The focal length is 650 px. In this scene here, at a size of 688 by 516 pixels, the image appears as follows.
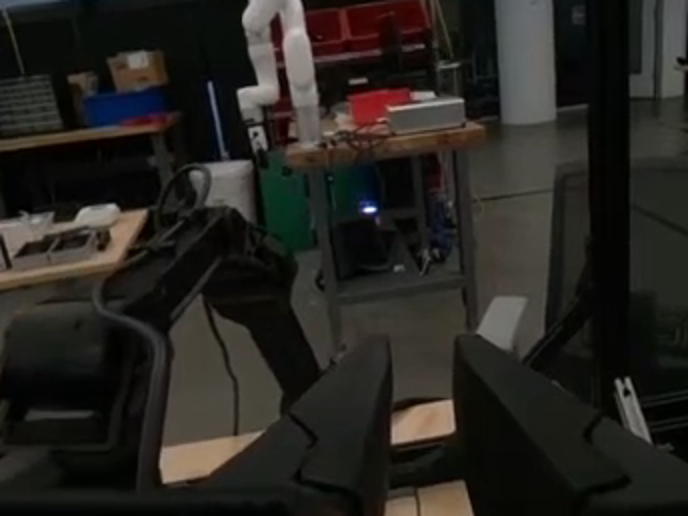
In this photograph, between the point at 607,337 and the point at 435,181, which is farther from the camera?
the point at 435,181

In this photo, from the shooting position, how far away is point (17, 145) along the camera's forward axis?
436.6cm

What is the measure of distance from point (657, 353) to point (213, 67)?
4.127 meters

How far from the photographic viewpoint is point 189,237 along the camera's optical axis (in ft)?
1.518

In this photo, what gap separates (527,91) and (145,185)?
3.287m

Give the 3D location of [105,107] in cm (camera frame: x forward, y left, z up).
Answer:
(455.6, 164.8, 104.6)

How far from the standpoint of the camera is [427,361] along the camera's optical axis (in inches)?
115.93

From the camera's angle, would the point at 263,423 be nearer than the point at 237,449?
No

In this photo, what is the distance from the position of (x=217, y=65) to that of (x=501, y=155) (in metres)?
2.416

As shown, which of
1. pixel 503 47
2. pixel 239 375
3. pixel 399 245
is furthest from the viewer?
pixel 503 47

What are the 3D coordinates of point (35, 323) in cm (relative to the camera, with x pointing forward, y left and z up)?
(34.4, 16.0, -3.4)

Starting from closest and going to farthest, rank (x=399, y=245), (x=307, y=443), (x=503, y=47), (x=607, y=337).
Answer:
1. (x=307, y=443)
2. (x=607, y=337)
3. (x=399, y=245)
4. (x=503, y=47)

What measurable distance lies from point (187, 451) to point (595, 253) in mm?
637

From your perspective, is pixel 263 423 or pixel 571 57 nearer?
pixel 263 423

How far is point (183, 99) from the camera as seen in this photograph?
16.225ft

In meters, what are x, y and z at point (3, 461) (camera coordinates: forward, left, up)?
(0.291, 0.150, -0.090)

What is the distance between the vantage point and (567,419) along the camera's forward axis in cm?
7.2

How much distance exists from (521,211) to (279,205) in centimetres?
179.9

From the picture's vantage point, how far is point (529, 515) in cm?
7.1

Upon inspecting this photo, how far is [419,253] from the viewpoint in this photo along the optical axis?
11.869 ft

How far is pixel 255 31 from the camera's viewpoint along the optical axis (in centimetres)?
239.3

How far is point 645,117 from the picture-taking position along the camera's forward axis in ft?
17.771

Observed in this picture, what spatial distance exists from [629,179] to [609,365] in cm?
23.4
